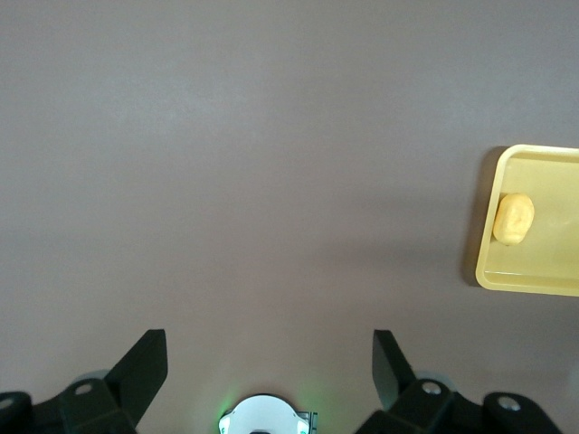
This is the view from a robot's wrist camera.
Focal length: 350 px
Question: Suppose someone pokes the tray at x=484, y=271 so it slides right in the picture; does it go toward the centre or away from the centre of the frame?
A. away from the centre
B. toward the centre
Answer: A

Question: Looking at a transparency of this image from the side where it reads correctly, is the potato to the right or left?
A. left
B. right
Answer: B

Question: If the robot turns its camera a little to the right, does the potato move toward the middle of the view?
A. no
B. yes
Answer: B

